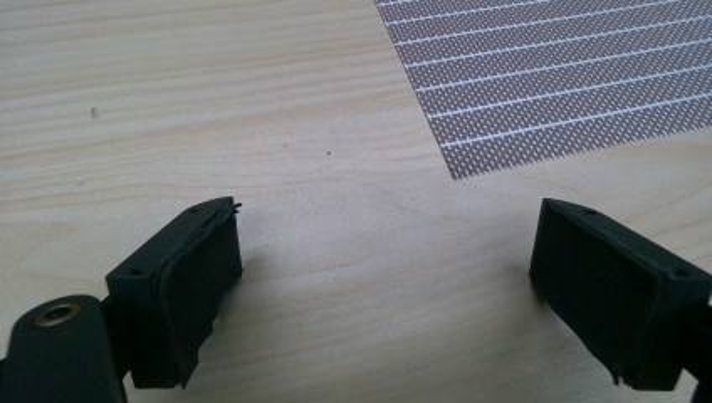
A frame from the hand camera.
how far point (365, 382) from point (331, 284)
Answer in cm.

It comes to 2.6 cm.

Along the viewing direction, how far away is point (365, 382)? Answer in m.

Roughly 0.089 m.

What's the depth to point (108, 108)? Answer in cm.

It's about 12.9 cm away.

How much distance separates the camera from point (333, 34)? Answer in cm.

14.7 cm, roughly.

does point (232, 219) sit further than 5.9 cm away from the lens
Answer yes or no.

Yes

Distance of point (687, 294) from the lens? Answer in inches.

Its depth is about 2.3 in.

